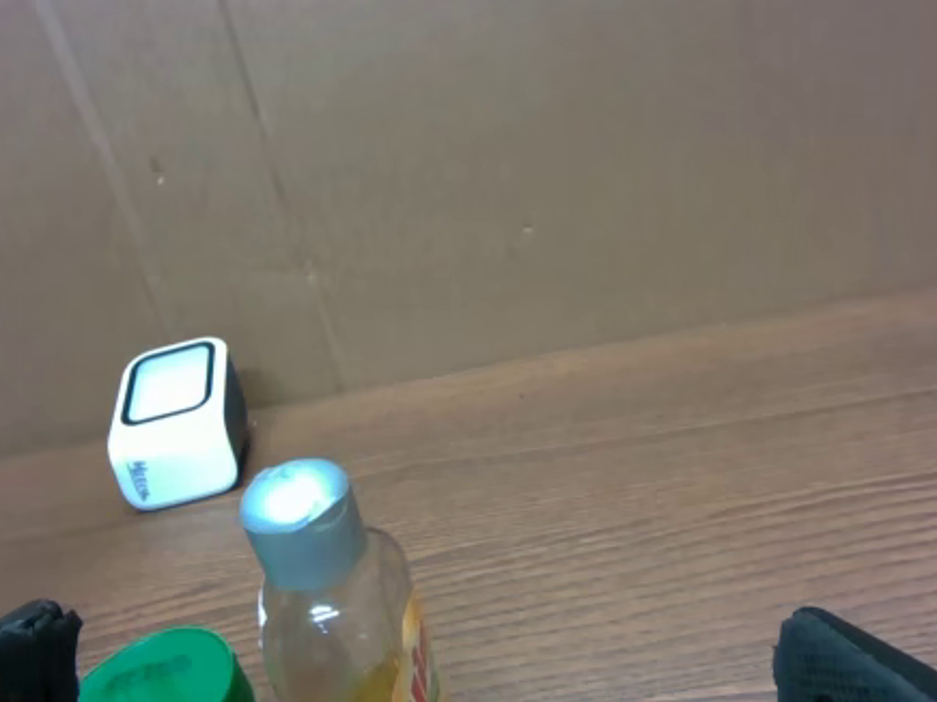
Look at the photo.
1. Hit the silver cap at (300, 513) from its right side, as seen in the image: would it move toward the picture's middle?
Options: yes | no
no
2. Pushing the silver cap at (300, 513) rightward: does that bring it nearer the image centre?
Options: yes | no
yes
